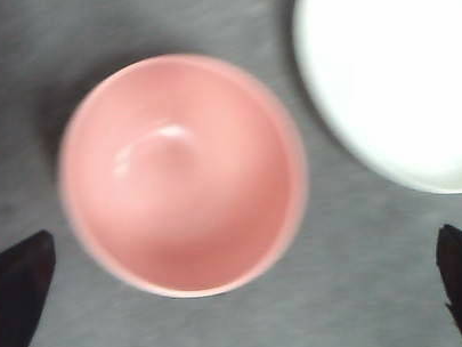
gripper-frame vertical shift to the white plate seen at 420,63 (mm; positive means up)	-28
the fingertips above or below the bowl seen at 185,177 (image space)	below
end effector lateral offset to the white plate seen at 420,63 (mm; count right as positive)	130
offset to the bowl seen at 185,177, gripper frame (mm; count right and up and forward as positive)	(-38, -70, 171)
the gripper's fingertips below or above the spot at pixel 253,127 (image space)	below
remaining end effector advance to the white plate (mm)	278
